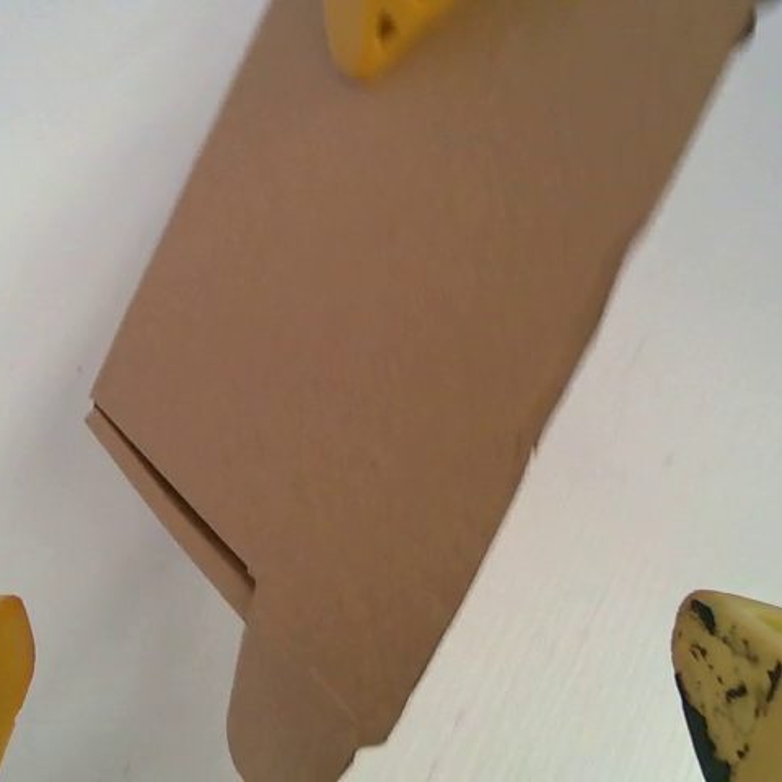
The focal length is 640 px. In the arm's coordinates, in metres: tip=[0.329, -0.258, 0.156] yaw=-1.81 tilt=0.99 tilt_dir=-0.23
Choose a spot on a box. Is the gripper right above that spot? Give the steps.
Box: at (398, 342)
Spot straight below the gripper: (365, 707)
Gap right in the image ≈ 0.008 m
Gap up in the image ≈ 0.051 m
Image right, in the arm's axes = (cos(yaw), sin(yaw)) = (cos(-1.81), sin(-1.81)) = (-0.237, -0.972)
Image up, in the arm's axes = (-sin(yaw), cos(yaw)) = (0.972, -0.237)
Move = gap right × image right + gap up × image up = 0.008 × (-0.237, -0.972) + 0.051 × (0.972, -0.237) = (0.048, -0.020) m
Target = tip + move = (0.329, -0.258) + (0.048, -0.020) = (0.377, -0.278) m
Length of the move = √(0.048² + (-0.020)²) = 0.052 m
Lined up (within 0.02 m)? 0.052 ≥ 0.02, so no
